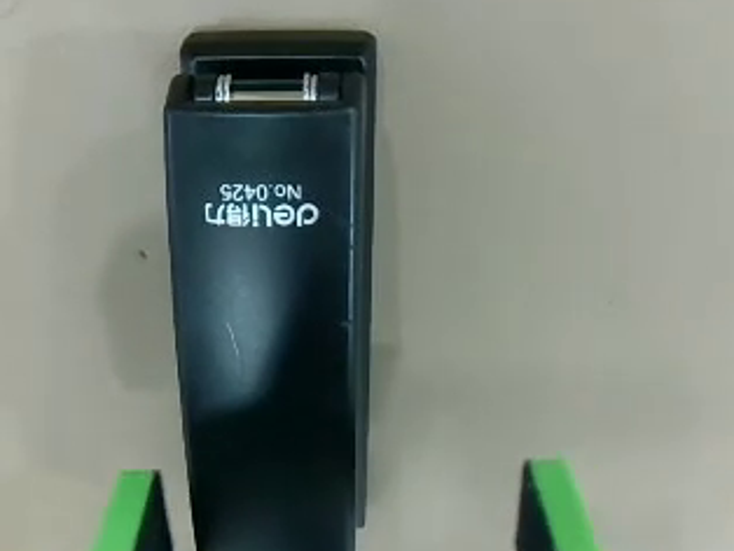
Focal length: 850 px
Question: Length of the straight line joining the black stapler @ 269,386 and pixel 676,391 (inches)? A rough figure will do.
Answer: 4 in

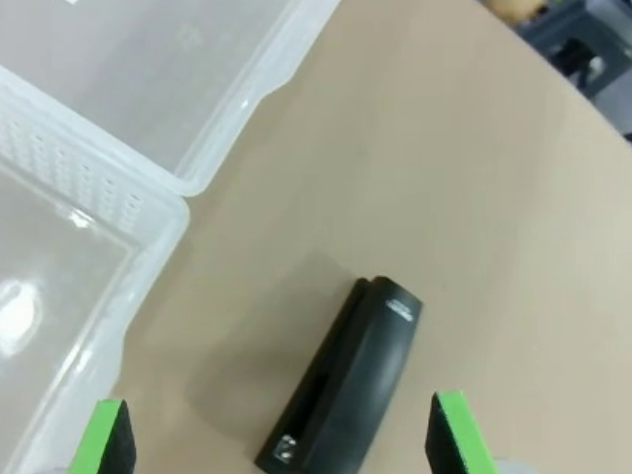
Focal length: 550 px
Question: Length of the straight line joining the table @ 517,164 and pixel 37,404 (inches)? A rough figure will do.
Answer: 13 in

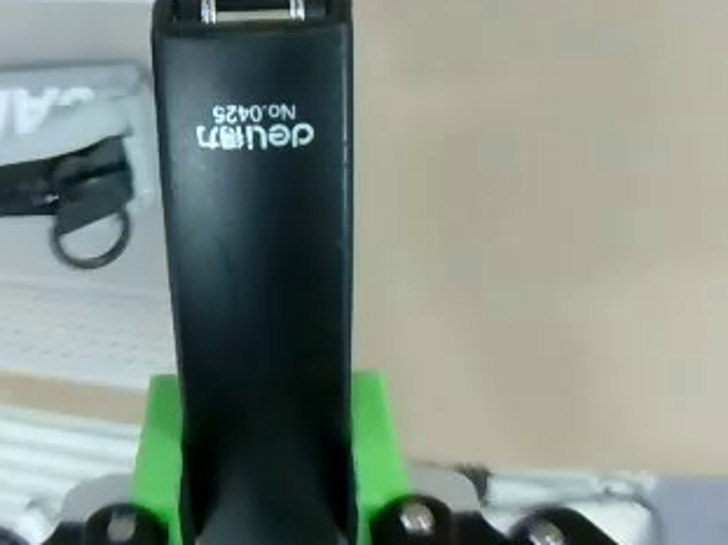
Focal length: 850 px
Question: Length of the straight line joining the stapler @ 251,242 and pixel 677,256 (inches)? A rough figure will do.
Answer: 17 in

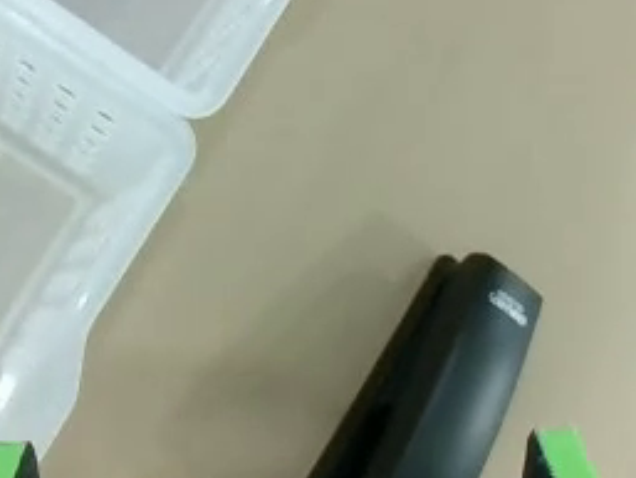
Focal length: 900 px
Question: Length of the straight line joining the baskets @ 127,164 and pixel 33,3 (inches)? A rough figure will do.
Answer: 2 in

